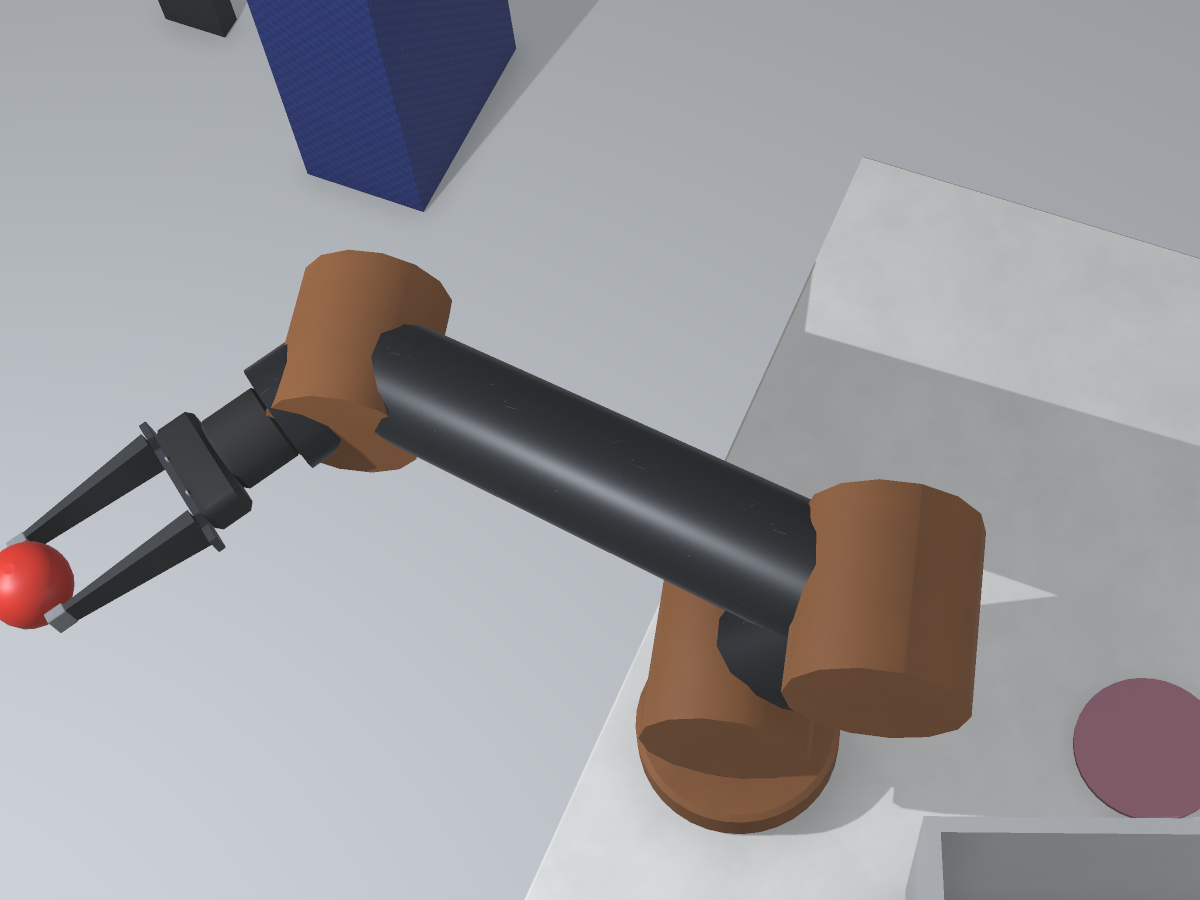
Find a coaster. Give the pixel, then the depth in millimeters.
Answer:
[1141,748], 1345 millimeters

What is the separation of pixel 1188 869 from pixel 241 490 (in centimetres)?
66.8

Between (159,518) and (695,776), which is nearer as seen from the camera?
(695,776)

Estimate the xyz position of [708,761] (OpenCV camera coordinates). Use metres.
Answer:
(0.070, 0.201, 1.247)

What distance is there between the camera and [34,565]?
1.31m

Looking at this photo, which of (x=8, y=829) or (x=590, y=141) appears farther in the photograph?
(x=590, y=141)

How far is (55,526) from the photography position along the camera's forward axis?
1.35 meters

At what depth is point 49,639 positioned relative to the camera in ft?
7.28

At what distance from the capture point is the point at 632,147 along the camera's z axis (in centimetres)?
248.4

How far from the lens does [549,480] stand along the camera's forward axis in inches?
47.99

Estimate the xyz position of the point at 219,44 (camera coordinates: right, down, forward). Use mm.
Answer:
(-516, -550, 2616)

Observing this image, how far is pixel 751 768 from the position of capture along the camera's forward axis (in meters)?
1.25

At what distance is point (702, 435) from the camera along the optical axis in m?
2.28

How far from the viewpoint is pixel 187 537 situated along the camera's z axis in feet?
4.33

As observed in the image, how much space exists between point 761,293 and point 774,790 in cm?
113.3

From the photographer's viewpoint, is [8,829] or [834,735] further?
[8,829]

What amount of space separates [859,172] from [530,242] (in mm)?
885

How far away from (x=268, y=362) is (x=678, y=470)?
1.061ft
